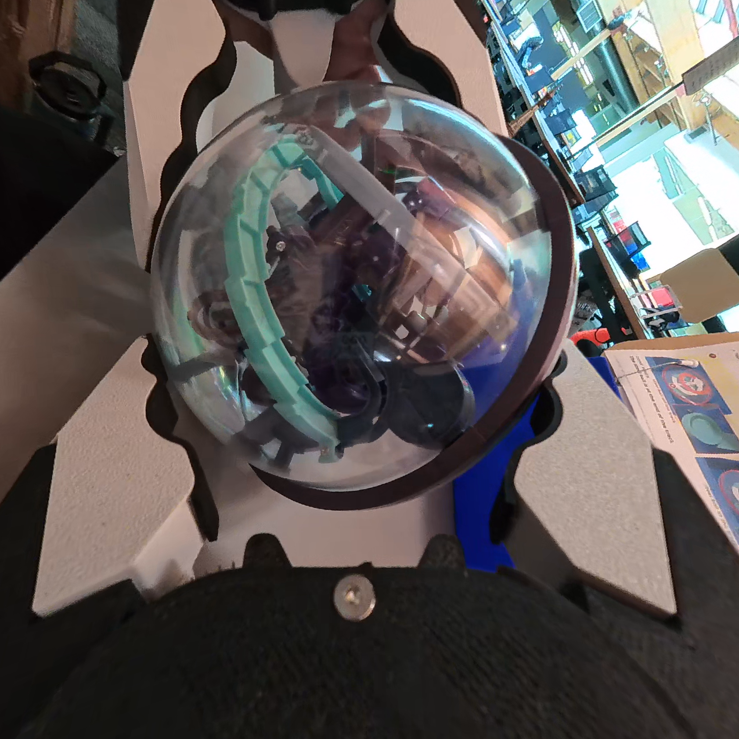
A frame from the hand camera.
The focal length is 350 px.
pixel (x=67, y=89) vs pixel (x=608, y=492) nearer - pixel (x=608, y=492)
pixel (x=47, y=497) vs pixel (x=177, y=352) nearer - pixel (x=47, y=497)
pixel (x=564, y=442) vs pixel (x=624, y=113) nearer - pixel (x=564, y=442)
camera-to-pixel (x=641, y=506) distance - 7.0 cm
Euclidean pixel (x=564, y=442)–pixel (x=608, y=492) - 1.3 cm
